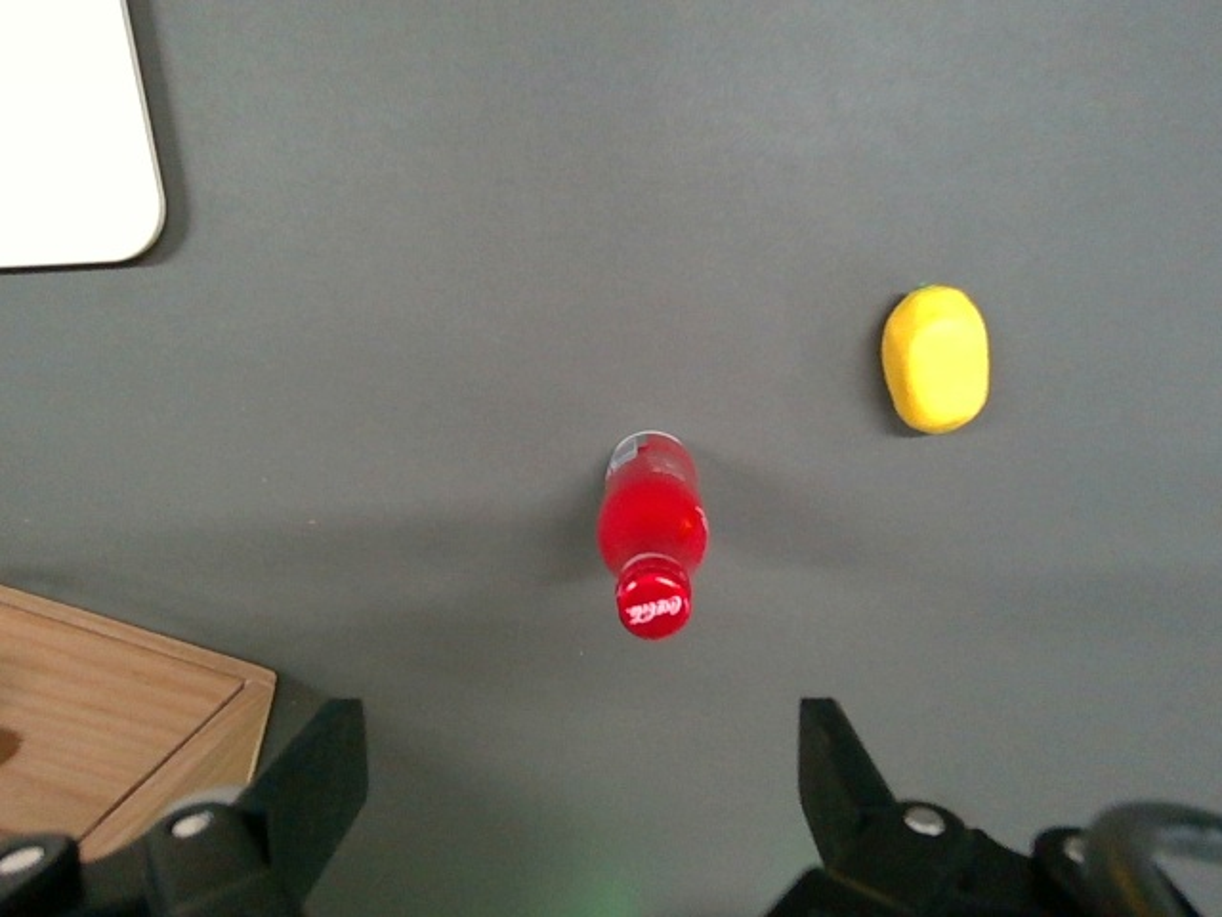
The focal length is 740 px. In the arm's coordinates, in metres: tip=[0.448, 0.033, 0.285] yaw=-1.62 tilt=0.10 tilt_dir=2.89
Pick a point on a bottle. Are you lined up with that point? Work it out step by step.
Bottle: pixel (652, 520)
Where the gripper would land: (615, 437)
Error right in the picture: about 0.020 m
Error up in the picture: about -0.011 m
Picture right, in the arm's axes = (cos(yaw), sin(yaw)) = (cos(-1.62), sin(-1.62)) = (-0.049, -0.999)
Picture up, in the arm's axes = (-sin(yaw), cos(yaw)) = (0.999, -0.049)
Move = error right * picture right + error up * picture up = 0.020 * (-0.049, -0.999) + (-0.011) * (0.999, -0.049) = (-0.012, -0.019) m
Target = tip + move = (0.448, 0.033) + (-0.012, -0.019) = (0.436, 0.014) m
Length of the move = sqrt((-0.012)^2 + (-0.019)^2) = 0.022 m
Lined up (within 0.02 m)? 0.022 >= 0.02, so no
